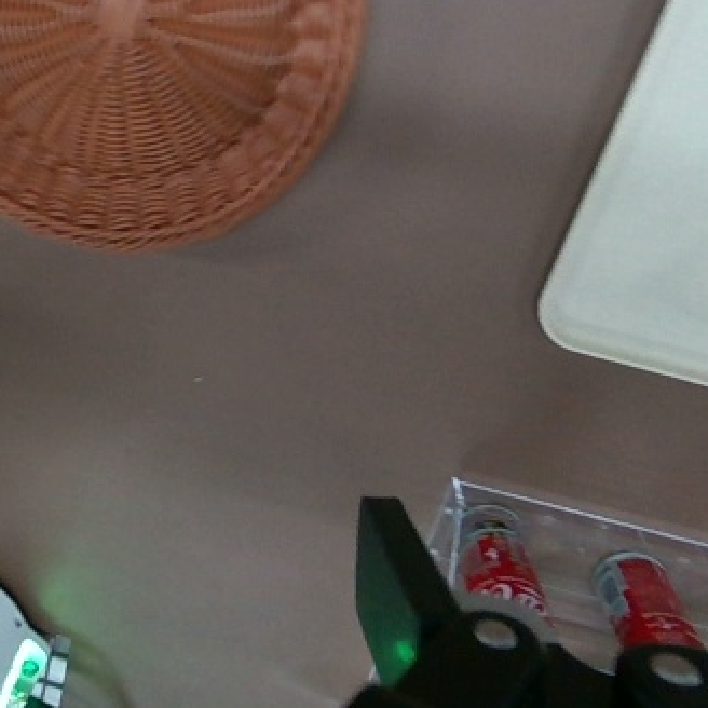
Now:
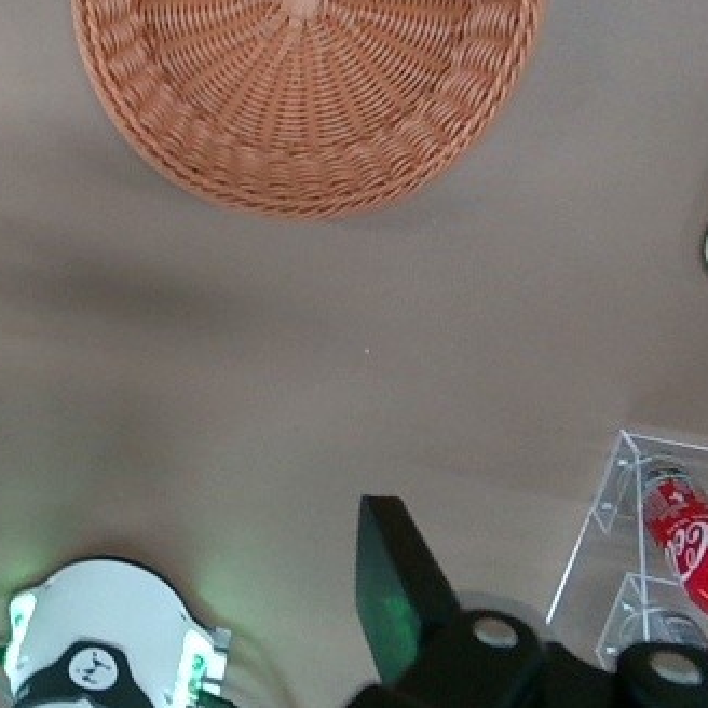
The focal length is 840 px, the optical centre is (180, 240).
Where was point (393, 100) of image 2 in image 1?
[217, 130]
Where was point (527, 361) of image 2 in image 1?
[359, 403]
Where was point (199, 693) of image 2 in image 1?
[29, 700]
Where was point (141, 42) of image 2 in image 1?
out of view
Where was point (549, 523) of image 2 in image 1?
hidden
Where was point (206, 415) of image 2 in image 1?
[39, 430]
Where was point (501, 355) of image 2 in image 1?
[333, 394]
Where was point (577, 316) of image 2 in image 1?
[409, 361]
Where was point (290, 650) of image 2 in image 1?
[127, 662]
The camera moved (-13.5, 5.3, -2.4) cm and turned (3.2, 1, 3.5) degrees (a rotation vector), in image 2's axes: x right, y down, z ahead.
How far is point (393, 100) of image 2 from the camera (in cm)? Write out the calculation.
In image 1: (217, 130)
Lens distortion: small
With the camera's turn undone = (217, 130) rotated by (-3.2, -1, -3.5) degrees = (197, 176)
Disparity in x = 197 - 393 = -196 px
Pixels from centre = 197 - 180 = 17 px
Depth = (focal length * move right - pixels from centre * move ahead) / disparity = (840 * (-13.5) - 17 * (-2.4)) / (-196) = (-11340 - (-40.8)) / (-196) = -11299.2 / (-196) = 57.6 cm
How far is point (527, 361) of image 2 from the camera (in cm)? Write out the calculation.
In image 1: (359, 403)
Lens distortion: small
With the camera's turn undone = (359, 403) rotated by (-3.2, -1, -3.5) degrees = (357, 441)
Disparity in x = 357 - 527 = -170 px
Pixels from centre = 357 - 180 = 177 px
Depth = (focal length * move right - pixels from centre * move ahead) / disparity = (840 * (-13.5) - 177 * (-2.4)) / (-170) = (-11340 - (-424.8)) / (-170) = -10915.2 / (-170) = 64.2 cm
